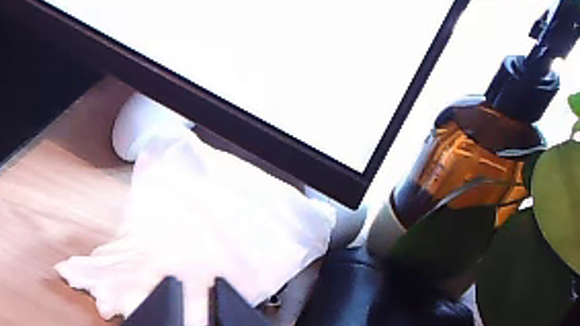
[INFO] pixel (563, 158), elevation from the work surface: 173 mm
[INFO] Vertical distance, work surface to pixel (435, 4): 214 mm
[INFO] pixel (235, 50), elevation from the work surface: 155 mm
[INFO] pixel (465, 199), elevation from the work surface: 87 mm
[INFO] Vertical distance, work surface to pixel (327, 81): 163 mm
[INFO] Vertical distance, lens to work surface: 377 mm
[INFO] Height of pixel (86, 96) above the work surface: 0 mm
